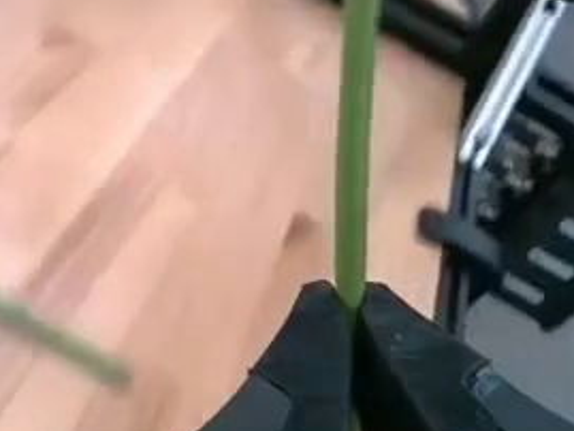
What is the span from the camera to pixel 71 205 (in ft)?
1.04

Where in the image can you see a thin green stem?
(361, 48)

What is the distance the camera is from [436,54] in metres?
0.58

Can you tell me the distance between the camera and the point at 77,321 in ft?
0.92

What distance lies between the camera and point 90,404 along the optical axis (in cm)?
26.0

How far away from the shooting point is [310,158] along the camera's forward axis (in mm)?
419

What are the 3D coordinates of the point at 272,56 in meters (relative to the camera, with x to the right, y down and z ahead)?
(-0.011, -0.110, 0.477)

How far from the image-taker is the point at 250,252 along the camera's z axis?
34.7 centimetres

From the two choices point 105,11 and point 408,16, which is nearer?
point 105,11

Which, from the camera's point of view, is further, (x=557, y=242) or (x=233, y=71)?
(x=557, y=242)

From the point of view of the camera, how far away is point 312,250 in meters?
0.37

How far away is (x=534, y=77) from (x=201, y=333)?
17.11 inches

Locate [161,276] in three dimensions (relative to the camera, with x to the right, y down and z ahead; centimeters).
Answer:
(-5.7, 2.7, 31.3)

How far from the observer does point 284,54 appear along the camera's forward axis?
19.17 inches

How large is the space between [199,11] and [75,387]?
0.30 meters

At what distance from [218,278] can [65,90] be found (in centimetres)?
13.5

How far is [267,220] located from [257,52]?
157mm

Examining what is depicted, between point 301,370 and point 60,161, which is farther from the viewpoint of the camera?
point 60,161
